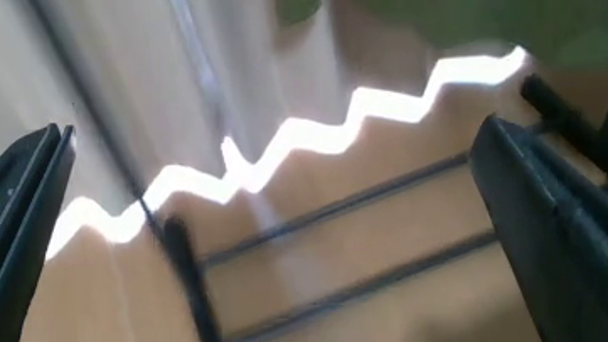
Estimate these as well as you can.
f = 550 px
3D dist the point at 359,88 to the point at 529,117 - 0.325m
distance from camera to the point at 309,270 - 0.962m
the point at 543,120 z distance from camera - 1.091m
